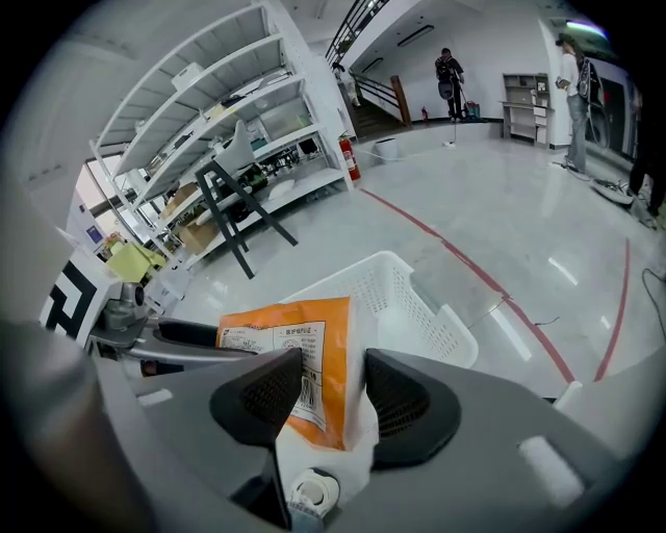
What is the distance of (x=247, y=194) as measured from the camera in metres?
0.680

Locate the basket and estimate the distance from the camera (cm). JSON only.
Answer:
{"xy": [411, 302], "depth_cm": 29.4}

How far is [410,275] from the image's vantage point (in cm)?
25.9

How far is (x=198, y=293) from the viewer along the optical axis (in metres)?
1.128

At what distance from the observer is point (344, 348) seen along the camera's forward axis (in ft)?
0.326

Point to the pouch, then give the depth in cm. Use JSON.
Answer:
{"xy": [333, 359], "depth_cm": 9.8}

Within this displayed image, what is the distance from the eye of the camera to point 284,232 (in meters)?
0.876

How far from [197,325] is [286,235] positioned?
2.646ft

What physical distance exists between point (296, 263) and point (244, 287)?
363 mm

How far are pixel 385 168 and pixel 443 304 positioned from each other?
5.781 ft

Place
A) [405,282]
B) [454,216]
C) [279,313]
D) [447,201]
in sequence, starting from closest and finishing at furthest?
[279,313] < [405,282] < [454,216] < [447,201]

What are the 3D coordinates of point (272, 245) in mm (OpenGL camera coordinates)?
(-442, 181, -1103)

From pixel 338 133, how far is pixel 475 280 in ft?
5.244

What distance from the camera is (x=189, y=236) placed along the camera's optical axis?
1.152 meters

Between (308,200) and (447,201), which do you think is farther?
(308,200)

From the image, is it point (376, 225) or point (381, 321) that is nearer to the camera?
point (381, 321)

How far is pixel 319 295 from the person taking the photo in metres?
0.345

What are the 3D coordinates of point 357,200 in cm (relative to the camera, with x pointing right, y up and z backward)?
(18.1, 50.9, -109.0)

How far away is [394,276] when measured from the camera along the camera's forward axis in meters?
0.326
